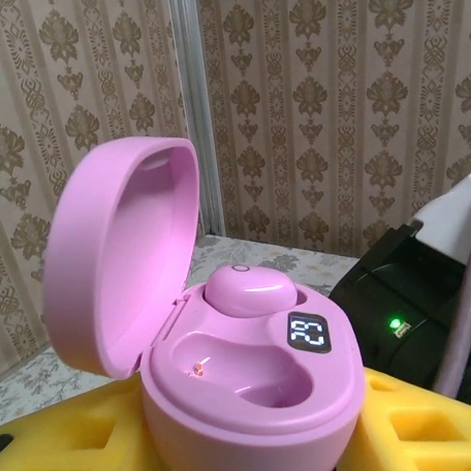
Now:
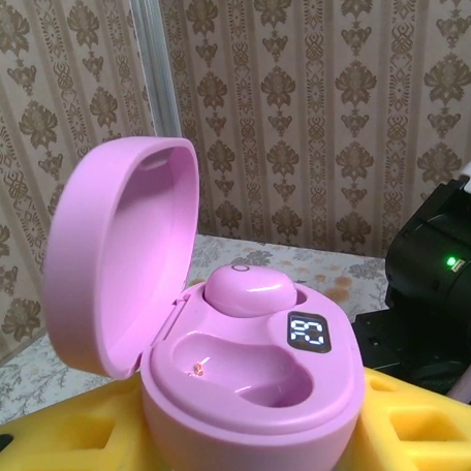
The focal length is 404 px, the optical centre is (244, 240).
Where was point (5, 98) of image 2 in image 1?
[54, 102]
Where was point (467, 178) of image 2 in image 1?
moved
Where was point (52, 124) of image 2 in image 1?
[94, 127]
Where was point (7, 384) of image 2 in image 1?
[45, 370]
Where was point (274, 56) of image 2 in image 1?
[307, 66]
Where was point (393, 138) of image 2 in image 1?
[422, 148]
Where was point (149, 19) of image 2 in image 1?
[187, 29]
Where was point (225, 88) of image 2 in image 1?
[258, 96]
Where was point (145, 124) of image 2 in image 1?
[179, 129]
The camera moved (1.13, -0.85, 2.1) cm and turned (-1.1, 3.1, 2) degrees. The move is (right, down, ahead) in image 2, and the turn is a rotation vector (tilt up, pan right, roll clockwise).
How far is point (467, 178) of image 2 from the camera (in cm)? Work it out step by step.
Match in image 1: it moved, so can't triangulate
Depth by eye ≈ 22.4 cm
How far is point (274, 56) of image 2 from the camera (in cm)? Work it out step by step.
Match in image 1: (307, 66)
Lens distortion: small
Without the rotation = (307, 66) rotated by (1.1, -3.1, -2) degrees = (279, 56)
Disparity in x = 279 - 274 = 5 px, too small to triangulate
Depth by eye ≈ 71.3 cm
